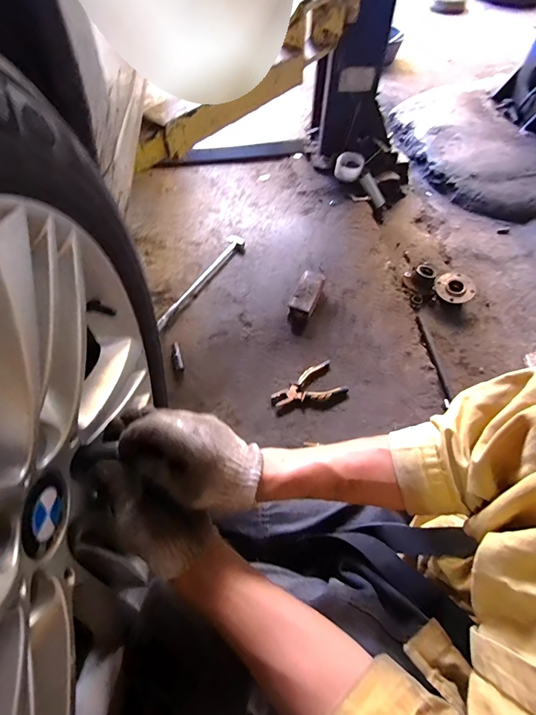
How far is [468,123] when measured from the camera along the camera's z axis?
166.7cm

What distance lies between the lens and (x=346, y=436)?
2.953 ft

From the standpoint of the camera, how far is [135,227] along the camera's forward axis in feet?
4.40

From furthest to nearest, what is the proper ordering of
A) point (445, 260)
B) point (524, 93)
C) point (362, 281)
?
point (524, 93), point (445, 260), point (362, 281)

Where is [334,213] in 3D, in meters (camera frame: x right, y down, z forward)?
(0.256, -0.553, 1.390)

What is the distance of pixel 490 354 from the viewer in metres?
1.12

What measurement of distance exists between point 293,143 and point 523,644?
5.770ft

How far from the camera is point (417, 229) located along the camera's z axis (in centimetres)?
147.1

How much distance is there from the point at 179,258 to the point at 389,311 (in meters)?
0.72

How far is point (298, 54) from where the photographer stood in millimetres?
1046

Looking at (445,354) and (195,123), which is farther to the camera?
(445,354)

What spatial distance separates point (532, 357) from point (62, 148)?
120.7 cm

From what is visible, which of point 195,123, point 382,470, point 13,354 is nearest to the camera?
point 13,354

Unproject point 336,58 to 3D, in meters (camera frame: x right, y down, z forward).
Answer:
(0.239, -1.048, 1.273)

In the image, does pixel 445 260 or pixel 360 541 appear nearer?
pixel 360 541

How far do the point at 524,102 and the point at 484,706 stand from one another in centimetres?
224.5

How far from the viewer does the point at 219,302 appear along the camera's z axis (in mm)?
1151

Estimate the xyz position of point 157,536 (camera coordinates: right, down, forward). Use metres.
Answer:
(-0.103, 0.166, 0.333)

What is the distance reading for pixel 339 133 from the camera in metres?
1.50

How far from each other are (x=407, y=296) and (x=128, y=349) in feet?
3.33

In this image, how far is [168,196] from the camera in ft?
4.85

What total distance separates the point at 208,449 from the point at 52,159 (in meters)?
0.25

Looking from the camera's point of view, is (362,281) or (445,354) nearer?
(445,354)
